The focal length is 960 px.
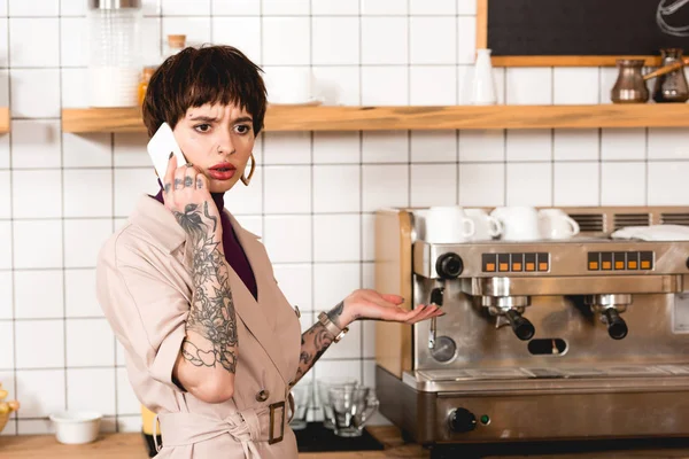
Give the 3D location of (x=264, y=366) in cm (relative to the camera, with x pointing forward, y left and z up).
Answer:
(150, 12, -21)

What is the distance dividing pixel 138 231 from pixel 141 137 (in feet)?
3.55

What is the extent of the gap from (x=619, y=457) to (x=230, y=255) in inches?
40.0

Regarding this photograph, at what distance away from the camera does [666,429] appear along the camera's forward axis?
208 centimetres

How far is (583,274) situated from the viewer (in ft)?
6.93

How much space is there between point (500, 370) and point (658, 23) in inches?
42.3

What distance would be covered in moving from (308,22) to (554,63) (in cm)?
66

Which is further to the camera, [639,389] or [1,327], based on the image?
[1,327]

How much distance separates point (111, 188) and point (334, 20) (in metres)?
0.72

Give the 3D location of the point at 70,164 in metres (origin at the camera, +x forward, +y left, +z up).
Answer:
(2.46, 0.70, 0.17)

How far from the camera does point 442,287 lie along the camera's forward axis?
2188 mm

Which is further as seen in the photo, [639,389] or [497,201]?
[497,201]

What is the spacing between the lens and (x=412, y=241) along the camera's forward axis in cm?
220

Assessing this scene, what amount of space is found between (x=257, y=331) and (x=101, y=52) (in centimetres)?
116

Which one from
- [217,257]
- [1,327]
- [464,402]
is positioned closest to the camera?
[217,257]

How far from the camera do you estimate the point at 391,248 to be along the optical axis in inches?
91.3

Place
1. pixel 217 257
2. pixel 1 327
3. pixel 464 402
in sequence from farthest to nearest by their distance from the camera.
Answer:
1. pixel 1 327
2. pixel 464 402
3. pixel 217 257

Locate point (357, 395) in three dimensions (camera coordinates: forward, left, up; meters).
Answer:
(2.27, -0.03, -0.39)

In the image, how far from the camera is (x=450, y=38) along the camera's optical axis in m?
2.54

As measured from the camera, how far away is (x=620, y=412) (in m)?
2.06

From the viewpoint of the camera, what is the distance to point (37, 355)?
8.10 feet

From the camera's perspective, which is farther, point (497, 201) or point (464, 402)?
point (497, 201)

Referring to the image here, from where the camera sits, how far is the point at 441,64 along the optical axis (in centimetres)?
254
